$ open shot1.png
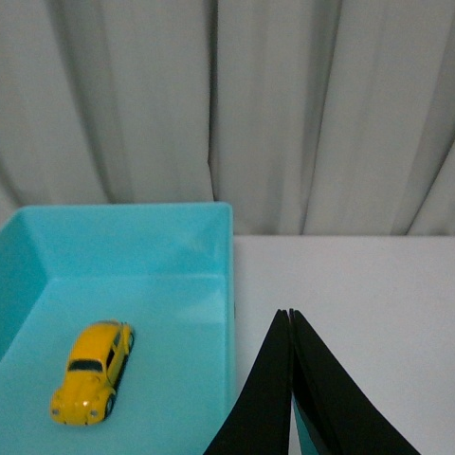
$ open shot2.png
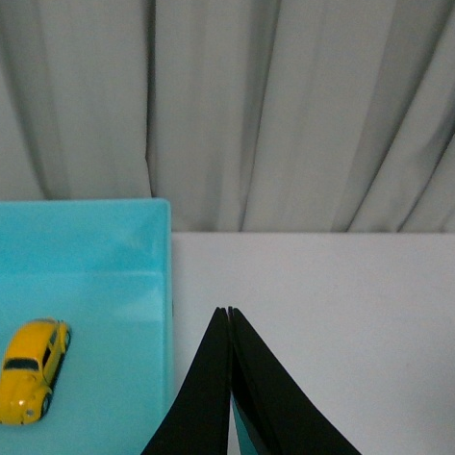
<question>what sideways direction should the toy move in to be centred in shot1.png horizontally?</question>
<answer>Right.</answer>
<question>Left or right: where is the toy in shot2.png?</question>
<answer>Left.</answer>
